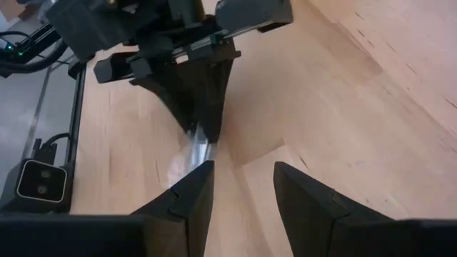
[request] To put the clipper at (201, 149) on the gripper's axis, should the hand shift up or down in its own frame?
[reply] Down.
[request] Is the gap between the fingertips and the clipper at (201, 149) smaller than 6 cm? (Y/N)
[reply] N.
